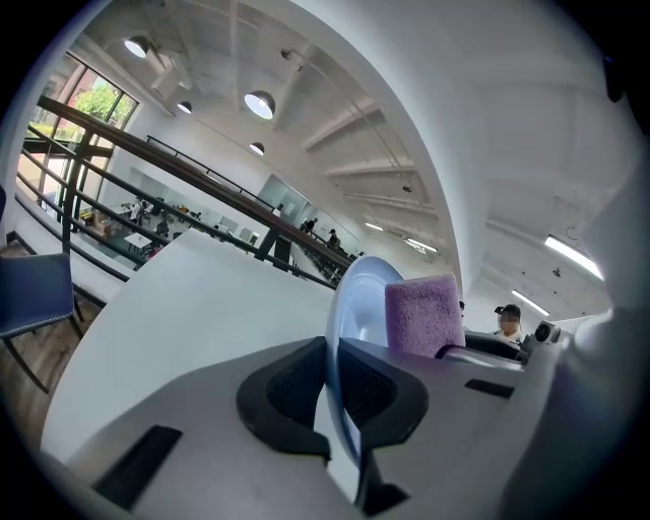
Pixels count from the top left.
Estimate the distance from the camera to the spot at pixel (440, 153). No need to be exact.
Approx. 4 ft
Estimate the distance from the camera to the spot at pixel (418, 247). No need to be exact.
Approx. 17 ft
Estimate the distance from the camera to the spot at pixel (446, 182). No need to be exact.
Approx. 4 ft
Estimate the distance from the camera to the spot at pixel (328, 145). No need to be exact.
Approx. 14 ft
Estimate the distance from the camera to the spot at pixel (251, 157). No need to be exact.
Approx. 16 ft
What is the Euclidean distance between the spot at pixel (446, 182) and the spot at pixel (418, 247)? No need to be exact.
Approx. 15 ft
